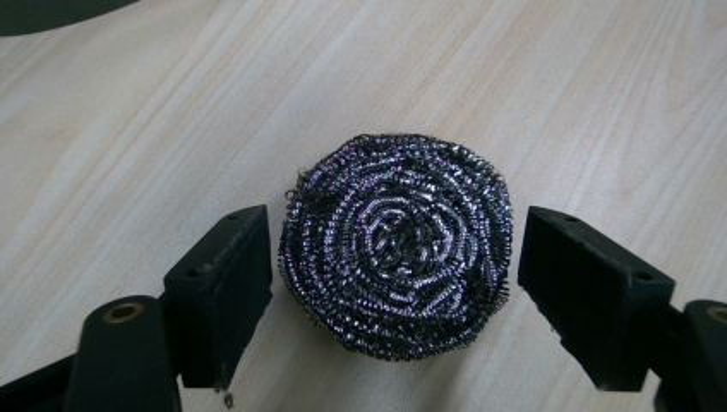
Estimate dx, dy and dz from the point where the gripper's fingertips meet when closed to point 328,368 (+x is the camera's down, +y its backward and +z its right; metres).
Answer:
(0.043, -0.002, -0.021)

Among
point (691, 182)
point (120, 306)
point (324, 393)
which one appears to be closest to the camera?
point (120, 306)

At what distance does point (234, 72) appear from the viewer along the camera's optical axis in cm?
13.3

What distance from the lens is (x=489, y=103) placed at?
137 mm

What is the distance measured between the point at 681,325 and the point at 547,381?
6.7 centimetres

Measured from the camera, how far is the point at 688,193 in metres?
0.135

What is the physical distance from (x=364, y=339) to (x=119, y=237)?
3.47 inches

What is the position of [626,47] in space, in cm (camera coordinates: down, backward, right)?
(-6.3, -14.6, 10.4)

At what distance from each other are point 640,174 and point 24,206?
0.694 ft

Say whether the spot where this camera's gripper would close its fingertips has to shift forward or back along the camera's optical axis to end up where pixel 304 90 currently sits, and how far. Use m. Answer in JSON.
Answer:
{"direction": "forward", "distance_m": 0.019}

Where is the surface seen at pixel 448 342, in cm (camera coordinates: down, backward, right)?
(3.2, -8.7, 2.0)

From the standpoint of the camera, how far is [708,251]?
130mm

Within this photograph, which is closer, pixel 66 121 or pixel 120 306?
pixel 120 306

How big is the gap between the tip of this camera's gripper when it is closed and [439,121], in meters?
0.047

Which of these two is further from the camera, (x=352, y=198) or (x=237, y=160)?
(x=237, y=160)

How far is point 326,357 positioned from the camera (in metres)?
0.116

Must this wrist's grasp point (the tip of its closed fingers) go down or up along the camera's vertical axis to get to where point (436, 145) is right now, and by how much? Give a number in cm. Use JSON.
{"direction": "up", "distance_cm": 2.3}

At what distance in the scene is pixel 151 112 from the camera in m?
0.128

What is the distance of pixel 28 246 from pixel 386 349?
0.117m

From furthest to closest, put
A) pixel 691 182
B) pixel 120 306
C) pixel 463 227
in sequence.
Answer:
pixel 691 182 → pixel 463 227 → pixel 120 306

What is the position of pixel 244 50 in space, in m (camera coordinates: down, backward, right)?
(-0.056, -0.134, -0.043)

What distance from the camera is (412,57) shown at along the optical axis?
0.455 feet

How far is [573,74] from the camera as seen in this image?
142 mm

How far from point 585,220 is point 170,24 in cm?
16.5

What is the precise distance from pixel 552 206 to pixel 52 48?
18.5 cm

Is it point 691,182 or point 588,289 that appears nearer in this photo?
point 588,289

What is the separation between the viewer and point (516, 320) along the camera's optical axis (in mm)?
122
